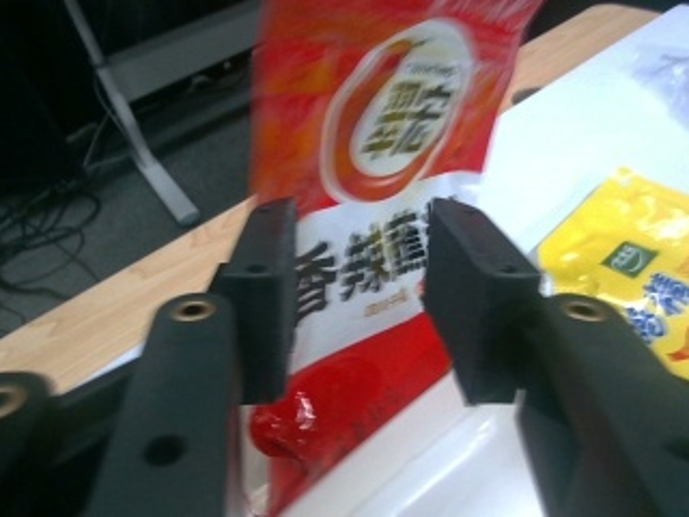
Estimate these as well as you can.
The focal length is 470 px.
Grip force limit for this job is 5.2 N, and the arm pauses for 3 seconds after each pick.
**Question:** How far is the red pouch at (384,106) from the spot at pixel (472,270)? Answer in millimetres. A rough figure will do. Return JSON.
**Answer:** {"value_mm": 75}

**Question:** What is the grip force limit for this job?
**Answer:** The grip force limit is 5.2 N.

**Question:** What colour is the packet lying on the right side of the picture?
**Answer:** The packet on the right is yellow.

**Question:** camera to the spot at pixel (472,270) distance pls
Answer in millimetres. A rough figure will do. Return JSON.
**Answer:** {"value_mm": 87}

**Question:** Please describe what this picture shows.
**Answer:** A dark gripper's two jaws are around an upright food packet with Chinese writing, with another packet lying on a white surface to the right and cables on the floor in the background.

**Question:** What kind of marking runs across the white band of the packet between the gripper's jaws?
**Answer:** Large dark Chinese characters run across the white band.

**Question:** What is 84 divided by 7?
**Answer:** It is 12.

